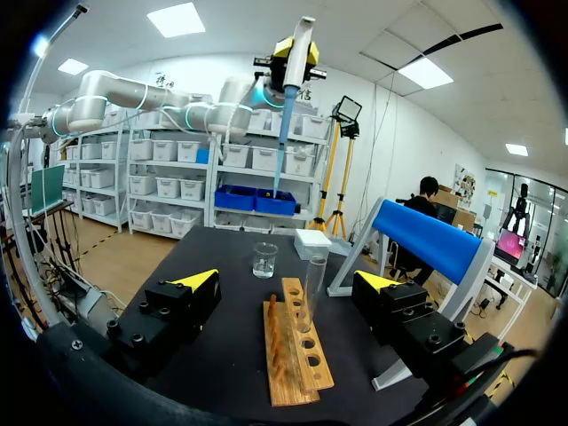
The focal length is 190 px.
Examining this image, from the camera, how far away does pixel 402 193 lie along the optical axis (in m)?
2.71

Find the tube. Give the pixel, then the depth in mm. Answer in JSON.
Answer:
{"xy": [313, 284], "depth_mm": 208}

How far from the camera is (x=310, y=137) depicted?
185.3 cm

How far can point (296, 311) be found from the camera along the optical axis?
270 mm

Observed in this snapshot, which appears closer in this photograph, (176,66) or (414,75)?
(414,75)

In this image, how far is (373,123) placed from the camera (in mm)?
2381

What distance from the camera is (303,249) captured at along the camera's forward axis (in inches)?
24.18

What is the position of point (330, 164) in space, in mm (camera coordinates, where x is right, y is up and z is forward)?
(428, 434, 1816)

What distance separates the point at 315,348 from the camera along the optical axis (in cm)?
19.6

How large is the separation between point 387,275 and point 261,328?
2.19 metres

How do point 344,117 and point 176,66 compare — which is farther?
point 176,66

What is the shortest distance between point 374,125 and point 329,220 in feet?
5.27

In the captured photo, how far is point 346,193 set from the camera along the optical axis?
256.5 centimetres

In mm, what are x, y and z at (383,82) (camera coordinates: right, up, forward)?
(1474, 1918, 2126)

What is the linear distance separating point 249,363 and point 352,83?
3.06 m

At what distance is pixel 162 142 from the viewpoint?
1.63 m

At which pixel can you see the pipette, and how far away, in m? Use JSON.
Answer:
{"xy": [288, 81], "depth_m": 0.198}

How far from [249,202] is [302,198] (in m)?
0.87

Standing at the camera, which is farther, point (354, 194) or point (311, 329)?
point (354, 194)
